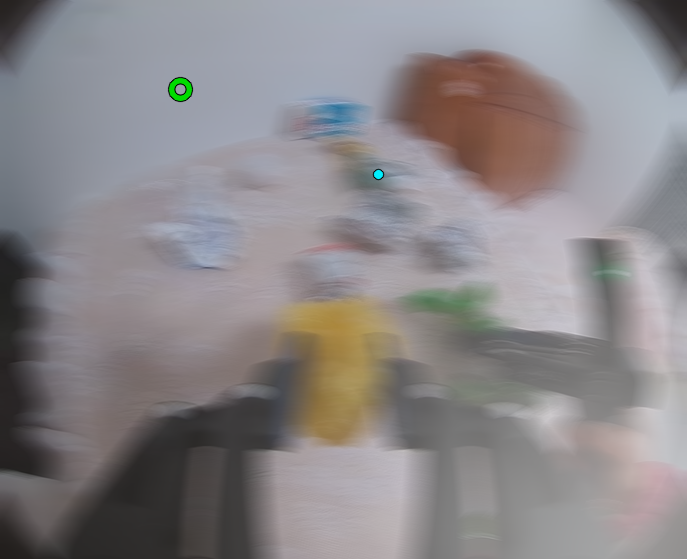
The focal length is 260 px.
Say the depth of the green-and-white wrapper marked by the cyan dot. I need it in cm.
32.4 centimeters
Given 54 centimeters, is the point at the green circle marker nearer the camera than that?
yep
